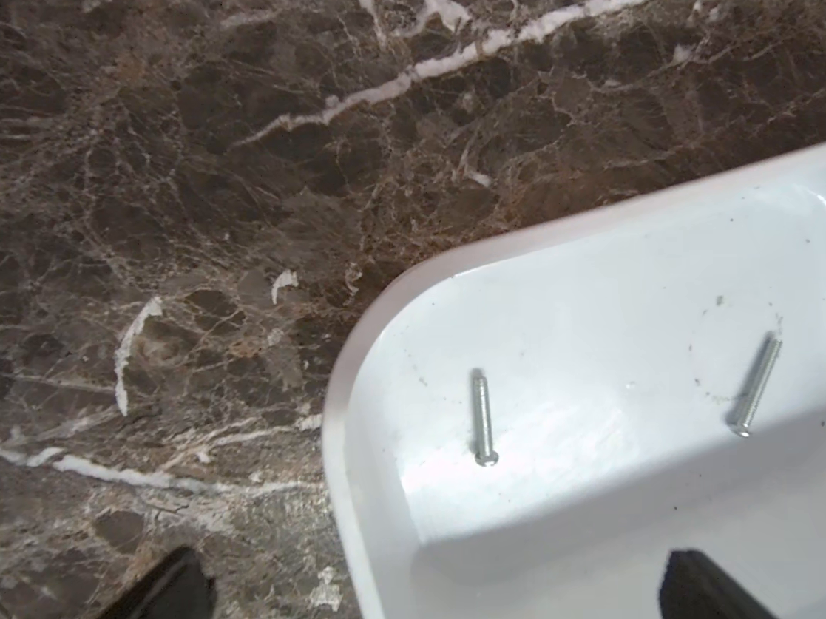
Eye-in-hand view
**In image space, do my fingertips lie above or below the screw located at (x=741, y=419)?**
below

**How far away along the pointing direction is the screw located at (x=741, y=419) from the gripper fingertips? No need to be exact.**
12 cm

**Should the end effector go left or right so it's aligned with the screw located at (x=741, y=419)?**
right

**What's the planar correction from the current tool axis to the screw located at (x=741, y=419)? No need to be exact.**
14 cm right / 6 cm down

